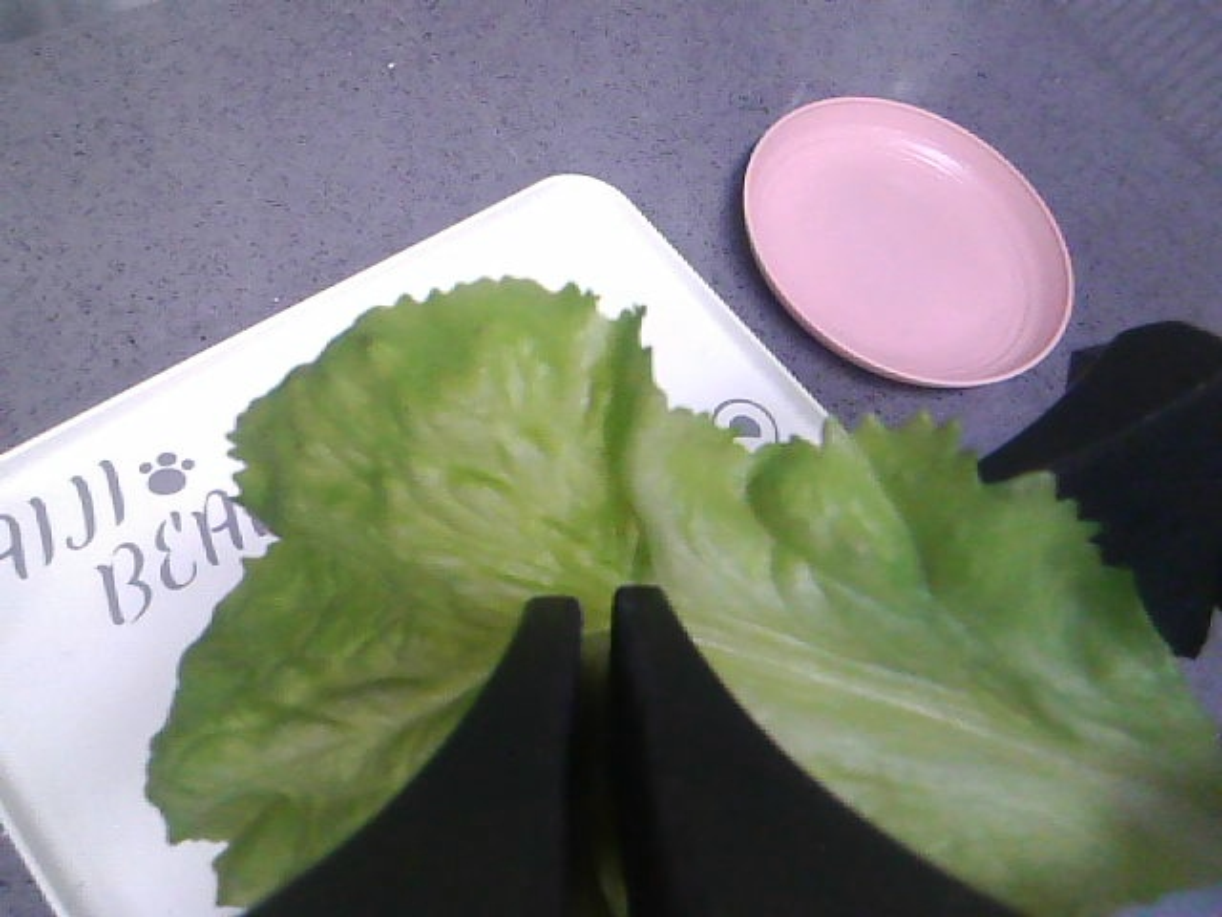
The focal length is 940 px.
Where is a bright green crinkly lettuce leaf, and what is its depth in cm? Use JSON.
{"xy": [923, 625], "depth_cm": 13.2}
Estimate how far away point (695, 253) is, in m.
0.524
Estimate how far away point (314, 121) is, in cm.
51.4
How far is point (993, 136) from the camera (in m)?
0.624
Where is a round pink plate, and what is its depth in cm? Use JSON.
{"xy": [902, 239], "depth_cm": 55.4}
